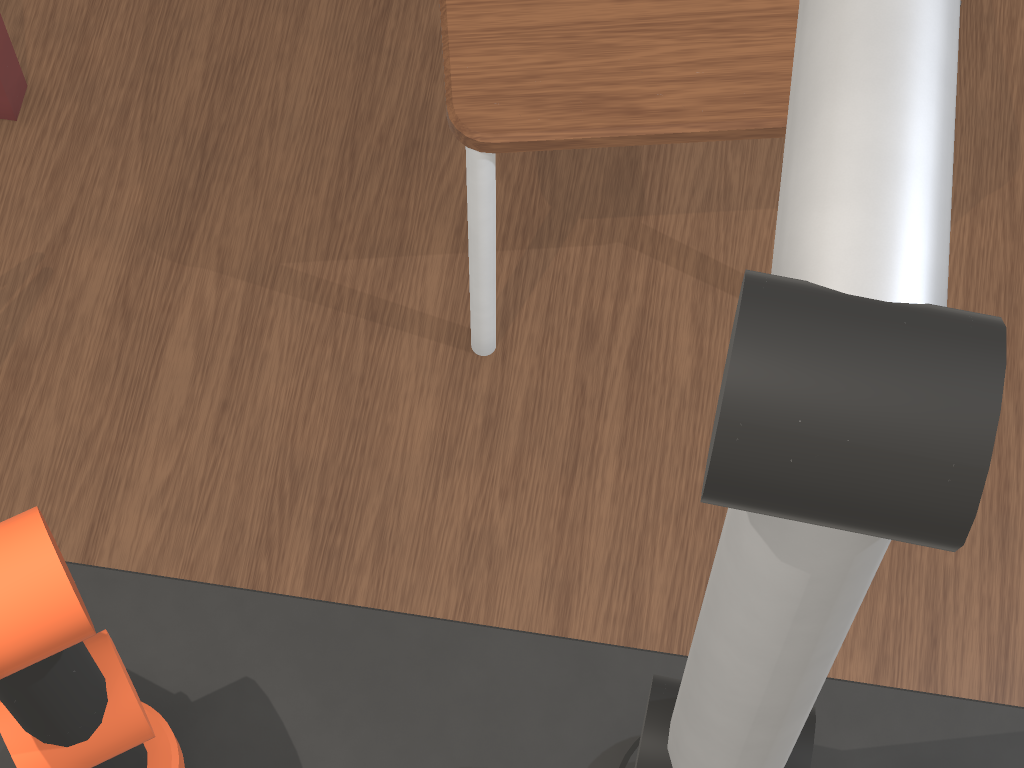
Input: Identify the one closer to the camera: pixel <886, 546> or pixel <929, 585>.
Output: pixel <886, 546>
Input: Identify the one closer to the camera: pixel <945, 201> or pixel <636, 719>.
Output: pixel <945, 201>
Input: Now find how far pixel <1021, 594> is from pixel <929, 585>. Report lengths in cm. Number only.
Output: 10
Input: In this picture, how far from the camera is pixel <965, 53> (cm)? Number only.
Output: 245
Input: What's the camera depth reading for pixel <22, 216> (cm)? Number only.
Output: 235
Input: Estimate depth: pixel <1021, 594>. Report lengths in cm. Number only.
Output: 216
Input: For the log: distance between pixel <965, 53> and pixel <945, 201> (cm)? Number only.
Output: 171
